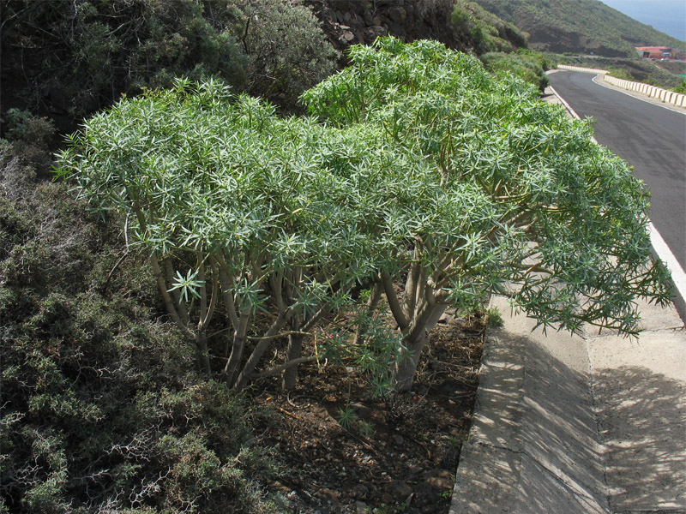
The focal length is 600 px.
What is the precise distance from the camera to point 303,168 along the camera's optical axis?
2871 mm

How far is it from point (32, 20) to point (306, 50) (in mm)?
3887

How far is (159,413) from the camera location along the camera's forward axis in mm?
3139

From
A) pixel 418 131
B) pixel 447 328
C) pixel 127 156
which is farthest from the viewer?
pixel 447 328

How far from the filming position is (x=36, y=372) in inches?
116

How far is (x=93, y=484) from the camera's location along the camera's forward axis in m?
2.82

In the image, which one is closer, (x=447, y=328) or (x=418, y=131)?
(x=418, y=131)

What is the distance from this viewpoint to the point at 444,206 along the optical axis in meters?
3.18

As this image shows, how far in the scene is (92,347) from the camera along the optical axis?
3.18m

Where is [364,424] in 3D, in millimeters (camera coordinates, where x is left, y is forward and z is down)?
(-155, 4219, 1186)

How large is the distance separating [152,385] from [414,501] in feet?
5.97

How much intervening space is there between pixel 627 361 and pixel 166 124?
4.45 metres

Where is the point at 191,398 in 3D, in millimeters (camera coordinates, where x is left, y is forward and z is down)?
(842, 3316, 789)

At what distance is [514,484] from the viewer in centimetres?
382

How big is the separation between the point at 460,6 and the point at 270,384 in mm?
22817

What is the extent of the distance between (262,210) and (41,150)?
3369 mm

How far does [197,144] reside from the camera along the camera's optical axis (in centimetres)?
317

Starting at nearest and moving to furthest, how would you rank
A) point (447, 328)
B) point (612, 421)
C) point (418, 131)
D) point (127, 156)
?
point (127, 156), point (418, 131), point (612, 421), point (447, 328)

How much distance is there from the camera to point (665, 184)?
36.6 feet

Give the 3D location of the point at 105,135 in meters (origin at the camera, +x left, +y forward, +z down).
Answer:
(1.22, 3.08, -0.63)

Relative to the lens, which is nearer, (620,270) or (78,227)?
(620,270)

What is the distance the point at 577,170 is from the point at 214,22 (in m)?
6.17

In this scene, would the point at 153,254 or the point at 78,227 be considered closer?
the point at 153,254
